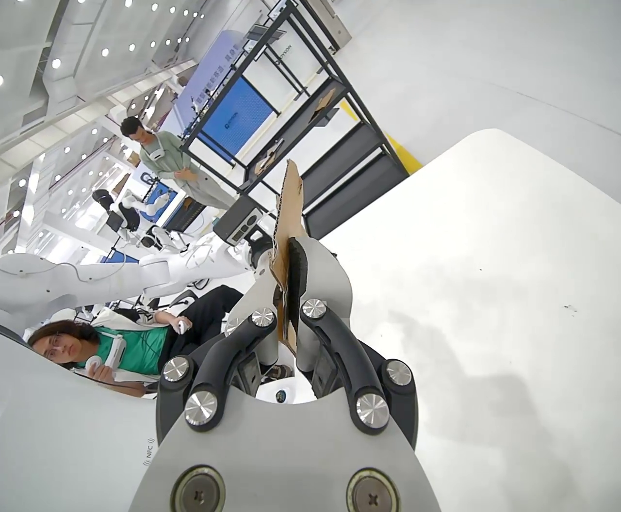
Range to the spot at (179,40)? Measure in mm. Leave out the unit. 4853
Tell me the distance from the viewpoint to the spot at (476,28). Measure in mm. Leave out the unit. 1551
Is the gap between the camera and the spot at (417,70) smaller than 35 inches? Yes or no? no
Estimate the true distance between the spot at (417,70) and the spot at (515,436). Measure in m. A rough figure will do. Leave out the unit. 2.47
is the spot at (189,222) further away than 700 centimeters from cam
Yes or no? no
